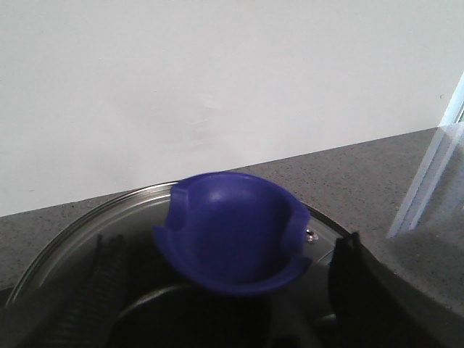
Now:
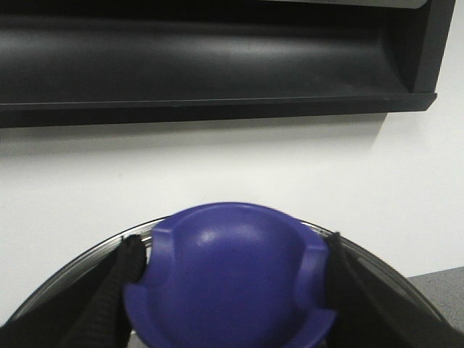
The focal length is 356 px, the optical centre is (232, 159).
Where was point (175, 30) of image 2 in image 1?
out of view
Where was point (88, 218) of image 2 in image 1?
out of view
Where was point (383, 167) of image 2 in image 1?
[301, 9]
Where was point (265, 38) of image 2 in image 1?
out of view
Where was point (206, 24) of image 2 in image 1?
out of view
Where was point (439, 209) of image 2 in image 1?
[356, 72]
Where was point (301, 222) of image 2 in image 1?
moved
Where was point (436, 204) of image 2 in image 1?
[354, 66]
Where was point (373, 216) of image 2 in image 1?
[283, 76]
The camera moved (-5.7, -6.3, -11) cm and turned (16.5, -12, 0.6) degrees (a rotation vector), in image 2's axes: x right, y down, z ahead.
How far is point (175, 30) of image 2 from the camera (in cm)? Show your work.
Same point in image 1: out of view, so can't triangulate
Estimated depth ≈ 37.5 cm
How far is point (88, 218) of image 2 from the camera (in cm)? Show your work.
Same point in image 1: out of view, so can't triangulate
Estimated depth ≈ 42.2 cm
